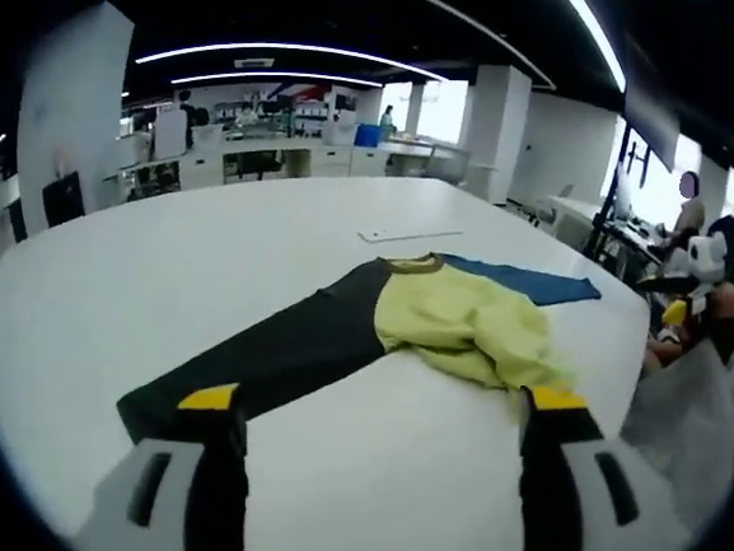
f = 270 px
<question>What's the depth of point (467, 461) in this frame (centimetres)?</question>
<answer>Close to 19.9 centimetres.</answer>
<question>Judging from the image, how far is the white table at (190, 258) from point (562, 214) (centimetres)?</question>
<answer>Close to 284.6 centimetres.</answer>
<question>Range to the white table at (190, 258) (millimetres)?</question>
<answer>About 439 millimetres.</answer>
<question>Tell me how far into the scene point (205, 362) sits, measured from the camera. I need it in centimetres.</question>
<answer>That's 25.9 centimetres.</answer>
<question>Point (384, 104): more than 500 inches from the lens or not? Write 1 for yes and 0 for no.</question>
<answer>0</answer>
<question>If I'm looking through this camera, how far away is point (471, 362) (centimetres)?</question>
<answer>Close to 29.5 centimetres.</answer>
